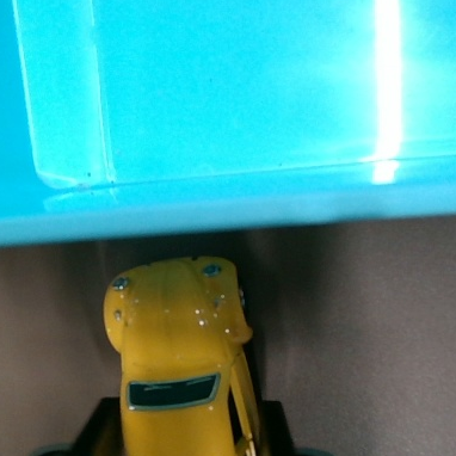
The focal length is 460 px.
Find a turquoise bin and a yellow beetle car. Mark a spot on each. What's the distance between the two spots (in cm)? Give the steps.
Turquoise bin: at (19, 109), depth: about 15.9 cm
Yellow beetle car: at (179, 330), depth: about 14.6 cm
Offset in the image plane: about 9.3 cm
Depth offset = 15.9 - 14.6 = 1.3 cm
Distance = sqrt(offset in the image plane^2 + depth offset^2) = sqrt(9.3^2 + 1.3^2) = 9.4 cm
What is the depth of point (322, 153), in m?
0.15
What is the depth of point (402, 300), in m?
0.16
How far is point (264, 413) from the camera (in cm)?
15.0
